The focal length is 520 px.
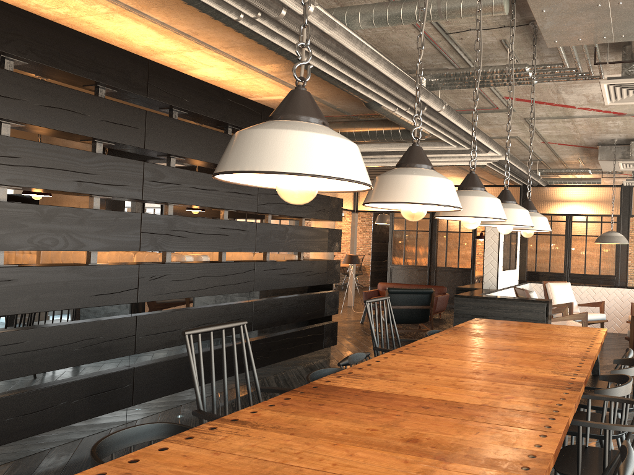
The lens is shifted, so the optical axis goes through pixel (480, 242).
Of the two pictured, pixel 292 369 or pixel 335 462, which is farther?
pixel 292 369

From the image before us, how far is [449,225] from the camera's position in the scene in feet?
39.5

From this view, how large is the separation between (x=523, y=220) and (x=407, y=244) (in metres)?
9.55

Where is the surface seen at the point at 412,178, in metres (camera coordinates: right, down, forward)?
(-0.23, -0.22, 1.73)

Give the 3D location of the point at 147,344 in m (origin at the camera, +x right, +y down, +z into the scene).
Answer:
(-2.55, 0.78, 3.94)

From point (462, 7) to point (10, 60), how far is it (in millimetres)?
2758

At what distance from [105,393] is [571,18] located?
13.4 ft

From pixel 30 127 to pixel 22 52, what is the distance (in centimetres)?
44

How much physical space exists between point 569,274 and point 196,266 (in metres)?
8.10

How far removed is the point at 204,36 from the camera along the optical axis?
4.30 m

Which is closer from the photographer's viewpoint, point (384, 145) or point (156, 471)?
point (156, 471)

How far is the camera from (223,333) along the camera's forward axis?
2335 millimetres

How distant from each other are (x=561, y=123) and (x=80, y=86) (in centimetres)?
503

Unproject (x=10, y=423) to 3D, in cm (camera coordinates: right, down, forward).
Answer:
(-282, 109, 310)

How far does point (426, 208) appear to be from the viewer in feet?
6.13

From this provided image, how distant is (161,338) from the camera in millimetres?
4064

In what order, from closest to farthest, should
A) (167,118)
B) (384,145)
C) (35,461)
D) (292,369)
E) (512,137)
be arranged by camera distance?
1. (35,461)
2. (167,118)
3. (292,369)
4. (384,145)
5. (512,137)

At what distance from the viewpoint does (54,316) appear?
3362 millimetres

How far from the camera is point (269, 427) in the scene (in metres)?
1.73

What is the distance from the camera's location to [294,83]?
5.51m

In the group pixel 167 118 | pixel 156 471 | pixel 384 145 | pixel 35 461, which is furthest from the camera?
pixel 384 145

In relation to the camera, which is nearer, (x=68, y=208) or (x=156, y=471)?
(x=156, y=471)

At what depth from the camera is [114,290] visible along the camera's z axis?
3.68m
